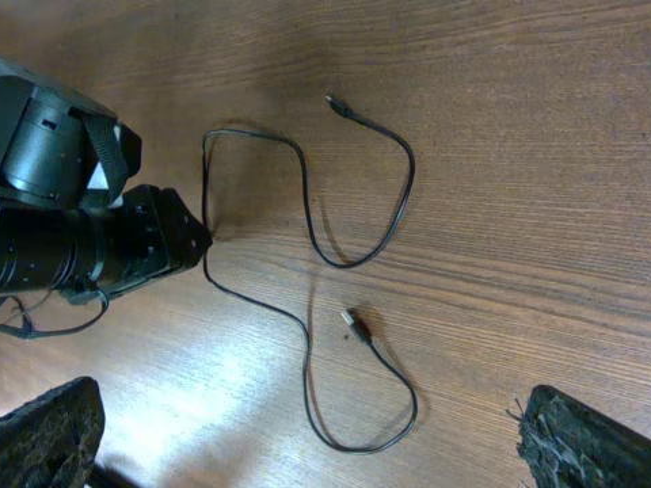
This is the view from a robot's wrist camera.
Report the depth difference of pixel (332, 30) with respect to pixel (556, 212). Reply in plain English.
=> By about 7.9 cm.
what depth is pixel (284, 138) at
Reply in plain English.
=> I'd say 38.4 cm.
In terms of depth, which comes first from the camera: pixel (12, 82) or pixel (175, 458)? Reply in plain English.
=> Closer: pixel (12, 82)
Give me the range from the camera to pixel (486, 308). Reply in plain English.
=> 29.9 cm from the camera.
